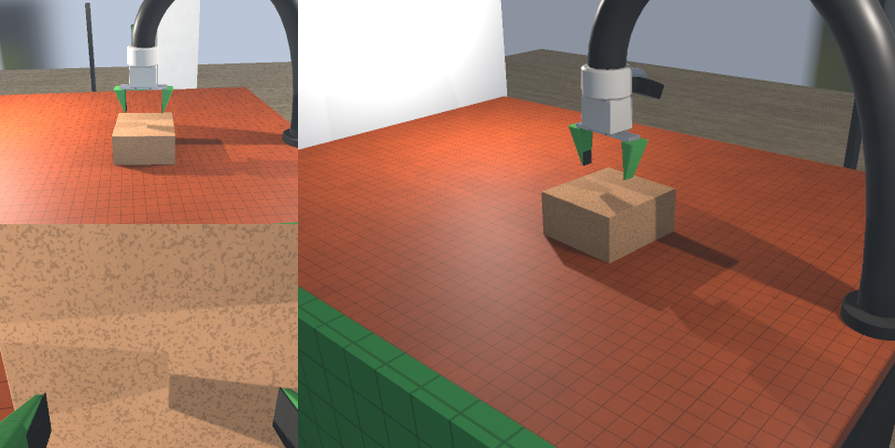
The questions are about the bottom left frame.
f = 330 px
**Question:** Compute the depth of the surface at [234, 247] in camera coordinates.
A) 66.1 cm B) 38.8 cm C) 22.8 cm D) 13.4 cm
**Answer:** D)

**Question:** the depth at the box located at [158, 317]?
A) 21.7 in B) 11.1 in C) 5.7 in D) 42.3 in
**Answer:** C)

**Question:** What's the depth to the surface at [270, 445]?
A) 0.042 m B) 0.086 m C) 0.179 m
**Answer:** C)

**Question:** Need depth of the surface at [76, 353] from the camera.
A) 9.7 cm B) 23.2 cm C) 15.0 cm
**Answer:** C)

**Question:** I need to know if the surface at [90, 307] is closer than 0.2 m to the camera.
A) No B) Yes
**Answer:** B)

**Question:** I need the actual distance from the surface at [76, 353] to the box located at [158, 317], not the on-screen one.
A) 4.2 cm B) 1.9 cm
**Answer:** A)

